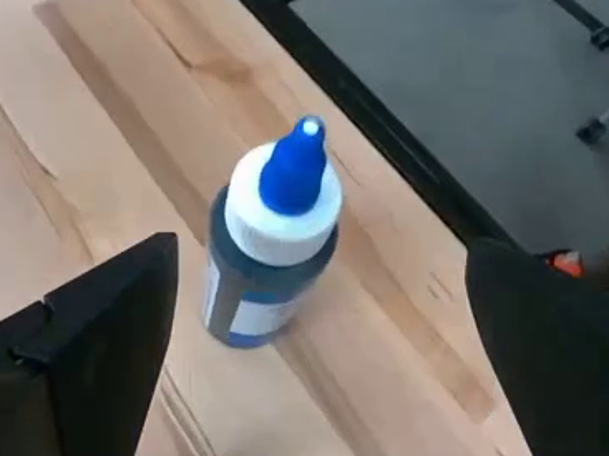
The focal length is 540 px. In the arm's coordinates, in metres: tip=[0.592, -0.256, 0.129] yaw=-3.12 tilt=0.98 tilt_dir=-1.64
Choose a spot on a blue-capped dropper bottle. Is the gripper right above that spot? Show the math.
Blue-capped dropper bottle: at (272, 231)
Going straight down, the gripper lands at: (279, 391)
Gap right in the image ~ -0.012 m
Gap up in the image ~ 0.013 m
Image right, in the arm's axes = (cos(yaw), sin(yaw)) = (cos(-3.12), sin(-3.12)) = (-1.000, -0.022)
Image up, in the arm's axes = (-sin(yaw), cos(yaw)) = (0.022, -1.000)
Move = gap right * image right + gap up * image up = -0.012 * (-1.000, -0.022) + 0.013 * (0.022, -1.000) = (0.012, -0.013) m
Target = tip + move = (0.592, -0.256) + (0.012, -0.013) = (0.604, -0.269) m
Length of the move = sqrt(0.012**2 + (-0.013)**2) = 0.018 m
Lined up (within 0.02 m)? 0.018 < 0.02, so yes
